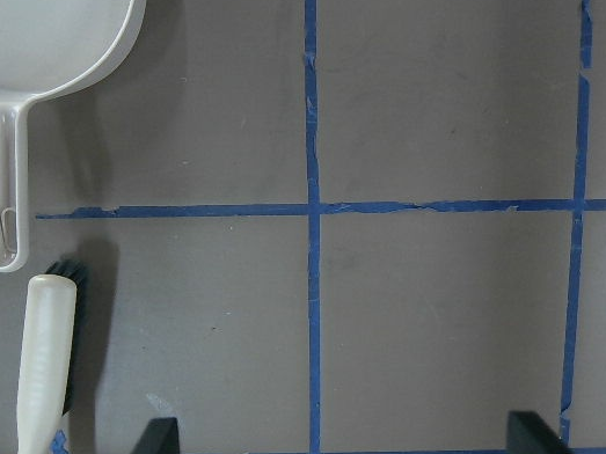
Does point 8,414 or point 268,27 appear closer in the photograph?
point 268,27

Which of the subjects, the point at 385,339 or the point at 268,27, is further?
the point at 385,339

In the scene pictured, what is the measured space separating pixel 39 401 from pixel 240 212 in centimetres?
23.1

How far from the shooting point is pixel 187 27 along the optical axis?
46.4 cm

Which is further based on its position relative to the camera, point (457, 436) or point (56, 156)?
point (457, 436)

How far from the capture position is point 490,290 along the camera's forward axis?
1.620 ft

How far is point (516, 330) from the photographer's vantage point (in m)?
0.499

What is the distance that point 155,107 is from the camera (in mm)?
472

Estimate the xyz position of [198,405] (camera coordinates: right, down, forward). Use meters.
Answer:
(-0.098, 0.169, 0.506)

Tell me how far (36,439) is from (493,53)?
510 millimetres

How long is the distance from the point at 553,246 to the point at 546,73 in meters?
0.152

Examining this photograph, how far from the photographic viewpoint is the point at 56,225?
1.591ft

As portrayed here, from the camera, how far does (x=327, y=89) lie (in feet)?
1.541

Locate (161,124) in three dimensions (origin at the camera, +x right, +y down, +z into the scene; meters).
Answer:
(-0.124, -0.090, 0.474)

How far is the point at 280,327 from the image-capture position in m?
0.497

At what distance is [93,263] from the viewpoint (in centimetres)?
48.9

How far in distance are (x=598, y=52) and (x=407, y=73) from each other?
0.546 feet

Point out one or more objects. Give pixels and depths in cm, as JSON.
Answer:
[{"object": "brush", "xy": [43, 383], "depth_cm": 44.6}]
